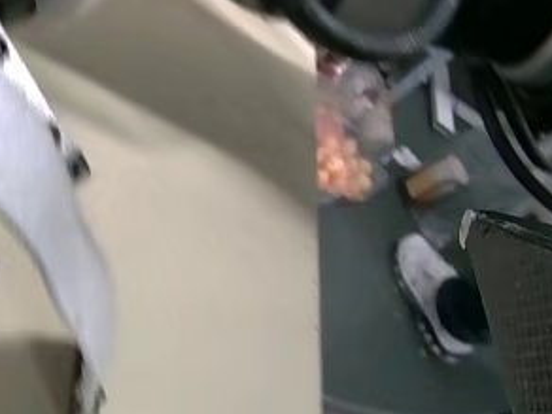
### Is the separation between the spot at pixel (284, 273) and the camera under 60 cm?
yes

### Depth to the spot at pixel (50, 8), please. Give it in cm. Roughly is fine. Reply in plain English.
It's about 16 cm away.

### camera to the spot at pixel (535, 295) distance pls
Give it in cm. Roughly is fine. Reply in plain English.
I'd say 9 cm.

